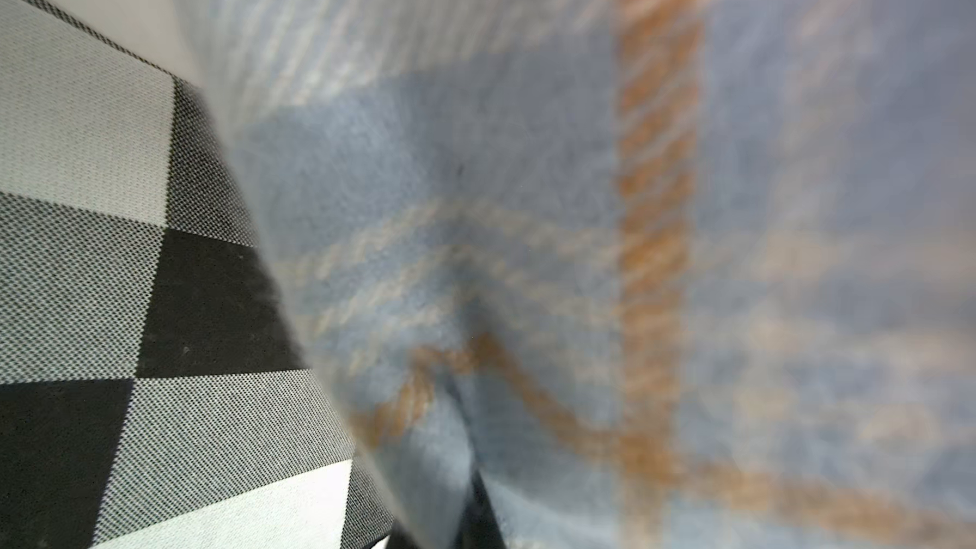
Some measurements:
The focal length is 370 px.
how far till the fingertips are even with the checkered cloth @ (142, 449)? That'd be 6.3 cm.
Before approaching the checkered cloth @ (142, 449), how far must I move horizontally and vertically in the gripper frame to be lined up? Go 15.6 cm to the left and 8.1 cm down.
